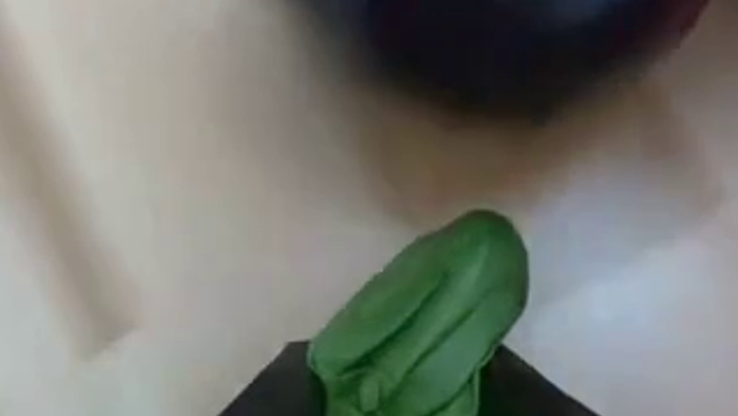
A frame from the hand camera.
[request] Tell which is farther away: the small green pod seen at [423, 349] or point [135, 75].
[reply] Point [135, 75] is farther.
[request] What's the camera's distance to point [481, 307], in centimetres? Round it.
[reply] Around 9 cm.
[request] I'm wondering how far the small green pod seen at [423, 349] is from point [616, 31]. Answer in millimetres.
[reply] Approximately 42 mm.
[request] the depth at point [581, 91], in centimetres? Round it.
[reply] That's 9 cm.
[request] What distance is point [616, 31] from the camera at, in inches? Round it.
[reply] Point [616, 31] sits about 3 in away.
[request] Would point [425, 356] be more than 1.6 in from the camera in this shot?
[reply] Yes.
